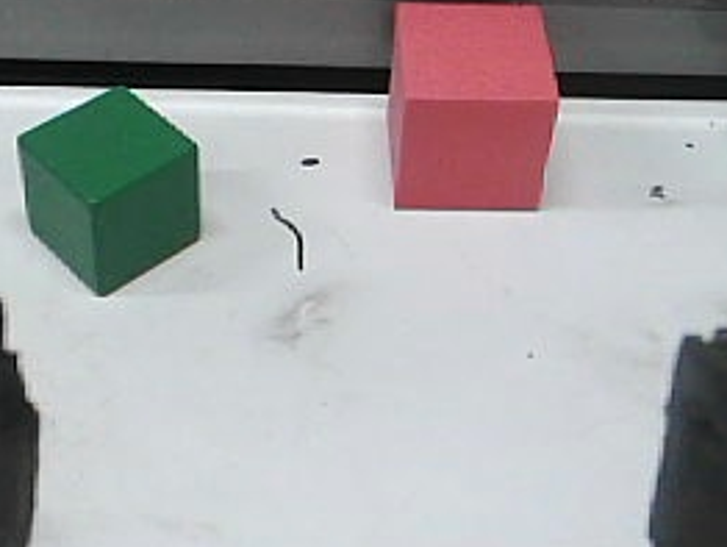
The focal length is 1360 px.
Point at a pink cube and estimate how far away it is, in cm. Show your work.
Location: (473, 73)
Edges: (473, 6), (473, 206)
Size in pixels = 206 - 6 = 200 px
Actual size ~ 8.0 cm
Distance = focal length * actual size / size in pixels = 1360 * 8.0 / 200 = 54.4 cm
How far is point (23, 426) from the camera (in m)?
0.109
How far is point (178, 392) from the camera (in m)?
0.472
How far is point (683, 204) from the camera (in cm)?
55.8
